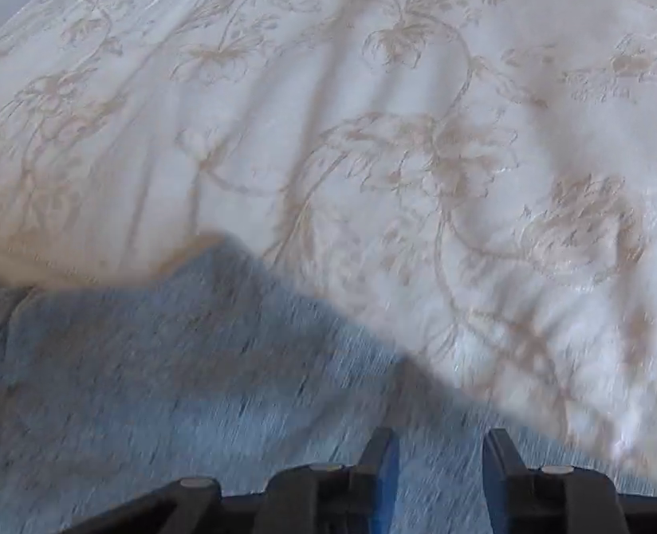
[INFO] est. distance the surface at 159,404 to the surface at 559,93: 9 inches
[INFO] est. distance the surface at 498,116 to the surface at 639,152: 3 inches
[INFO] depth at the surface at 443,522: 7 inches
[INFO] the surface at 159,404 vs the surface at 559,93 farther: the surface at 559,93
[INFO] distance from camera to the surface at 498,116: 11 inches
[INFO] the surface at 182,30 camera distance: 17 inches
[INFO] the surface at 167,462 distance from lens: 8 inches
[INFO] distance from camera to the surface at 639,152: 9 inches
